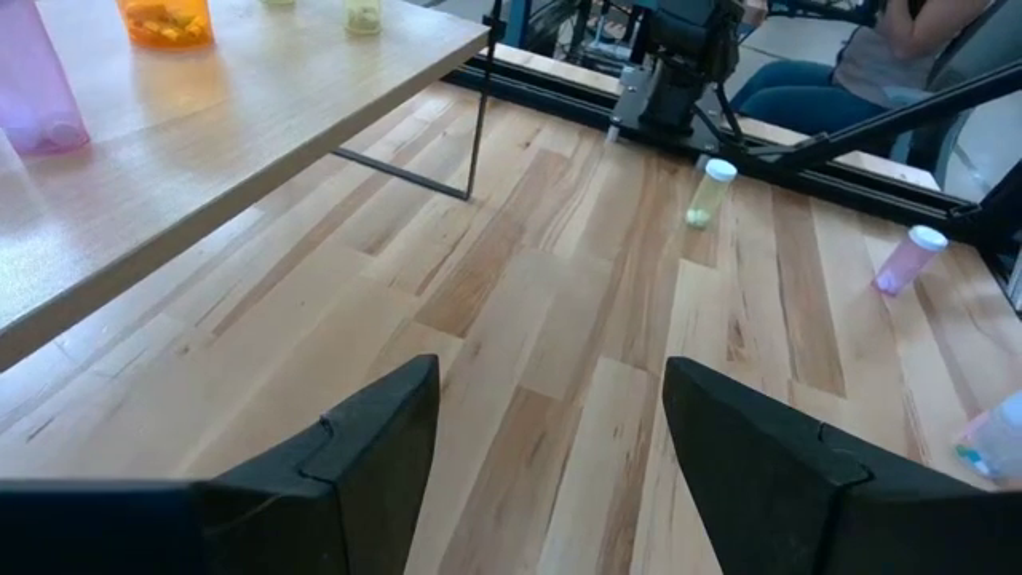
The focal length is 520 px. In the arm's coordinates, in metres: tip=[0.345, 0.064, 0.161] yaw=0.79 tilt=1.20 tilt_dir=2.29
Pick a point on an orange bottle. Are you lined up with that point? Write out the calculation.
Orange bottle: pixel (168, 24)
Spot straight below the gripper: below the image
Offset right in the image ≈ -0.186 m
Offset up in the image ≈ 0.214 m
Image right, in the arm's axes = (cos(yaw), sin(yaw)) = (cos(0.79), sin(0.79)) = (0.704, 0.710)
Image up, in the arm's axes = (-sin(yaw), cos(yaw)) = (-0.710, 0.704)
Move = offset right × image right + offset up × image up = -0.186 × (0.704, 0.710) + 0.214 × (-0.710, 0.704) = (-0.283, 0.019) m
Goal = tip + move = (0.345, 0.064) + (-0.283, 0.019) = (0.062, 0.083) m
Length of the move = √((-0.283)² + 0.019²) = 0.284 m
Lined up (within 0.02 m)? 0.284 ≥ 0.02, so no
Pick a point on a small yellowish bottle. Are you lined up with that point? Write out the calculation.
Small yellowish bottle: pixel (722, 173)
Spot straight below the gripper: below the image
Offset right in the image ≈ 0.197 m
Offset up in the image ≈ 0.351 m
Image right, in the arm's axes = (cos(yaw), sin(yaw)) = (cos(0.79), sin(0.79)) = (0.704, 0.710)
Image up, in the arm's axes = (-sin(yaw), cos(yaw)) = (-0.710, 0.704)
Move = offset right × image right + offset up × image up = 0.197 × (0.704, 0.710) + 0.351 × (-0.710, 0.704) = (-0.111, 0.387) m
Goal = tip + move = (0.345, 0.064) + (-0.111, 0.387) = (0.234, 0.451) m
Length of the move = √((-0.111)² + 0.387²) = 0.403 m
Lined up (within 0.02 m)? 0.403 ≥ 0.02, so no
